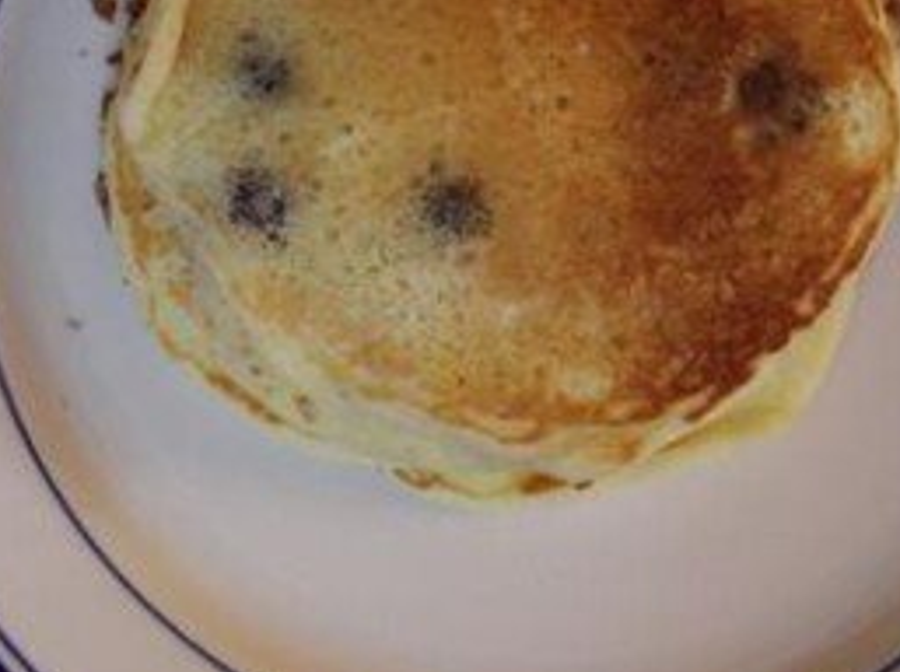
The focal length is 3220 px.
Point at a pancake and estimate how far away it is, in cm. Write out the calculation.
Location: (499, 127)
Edges: (127, 64), (891, 197)
Size in the image = sqrt((891 - 127)^2 + (197 - 64)^2) = 775 px
Real size: about 12.0 cm
Depth = focal length * real size / size in the image = 3220 * 12.0 / 775 = 49.9 cm
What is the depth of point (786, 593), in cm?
53.1
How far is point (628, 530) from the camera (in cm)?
53.2
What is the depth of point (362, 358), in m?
0.50
